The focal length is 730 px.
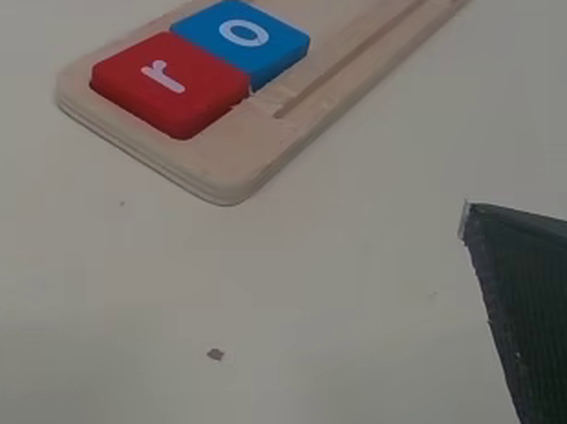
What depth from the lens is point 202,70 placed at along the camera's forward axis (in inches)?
7.86

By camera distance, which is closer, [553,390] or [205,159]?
[553,390]

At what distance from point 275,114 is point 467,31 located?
0.342ft

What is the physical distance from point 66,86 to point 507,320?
137mm

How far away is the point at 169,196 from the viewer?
0.572 ft

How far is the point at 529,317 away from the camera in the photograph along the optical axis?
0.307ft

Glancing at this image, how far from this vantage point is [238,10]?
0.229m

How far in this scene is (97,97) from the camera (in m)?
0.191

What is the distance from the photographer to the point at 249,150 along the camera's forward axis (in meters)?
0.188

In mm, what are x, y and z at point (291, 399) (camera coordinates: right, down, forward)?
(1, 35, 139)

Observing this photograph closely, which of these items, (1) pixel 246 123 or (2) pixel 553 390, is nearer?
(2) pixel 553 390

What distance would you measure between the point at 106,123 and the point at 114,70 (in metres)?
0.016

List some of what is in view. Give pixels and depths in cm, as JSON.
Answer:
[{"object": "wooden tray", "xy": [370, 17], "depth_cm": 26.1}]

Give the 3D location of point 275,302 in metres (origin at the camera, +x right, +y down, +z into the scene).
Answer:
(-0.002, 0.019, 0.157)

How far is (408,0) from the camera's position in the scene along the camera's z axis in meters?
0.276

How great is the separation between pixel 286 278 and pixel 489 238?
68 millimetres

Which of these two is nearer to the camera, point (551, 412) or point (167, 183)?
point (551, 412)

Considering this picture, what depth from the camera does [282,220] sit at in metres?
0.178
